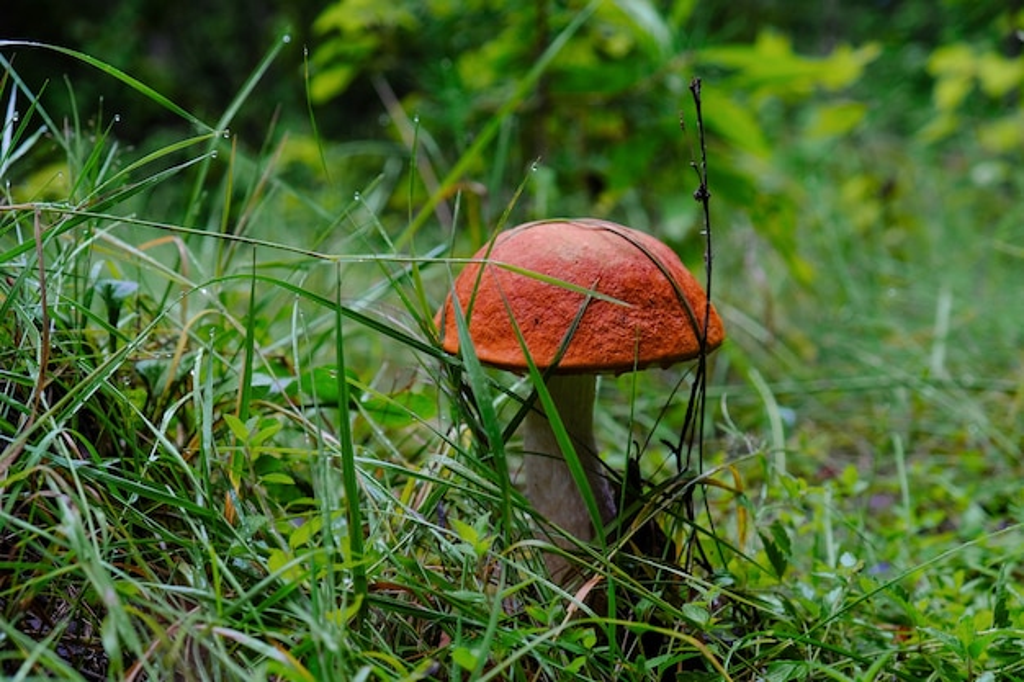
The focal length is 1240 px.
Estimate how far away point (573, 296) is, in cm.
41.5
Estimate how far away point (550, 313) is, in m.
0.414
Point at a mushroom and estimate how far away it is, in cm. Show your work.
Pixel: (576, 339)
Edge pixels: (553, 574), (589, 221)
Apparent size = sqrt((589 - 553)^2 + (574 - 221)^2) = 355 px
Physical size: about 12.0 cm
Distance from the camera = focal length * physical size / apparent size = 1240 * 12.0 / 355 = 41.9 cm
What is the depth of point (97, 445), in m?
0.433
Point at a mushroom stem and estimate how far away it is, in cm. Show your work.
Pixel: (555, 468)
Edge pixels: (563, 375), (563, 576)
Apparent size = 576 - 375 = 201 px
Physical size: about 7.5 cm
Distance from the camera = focal length * physical size / apparent size = 1240 * 7.5 / 201 = 46.3 cm
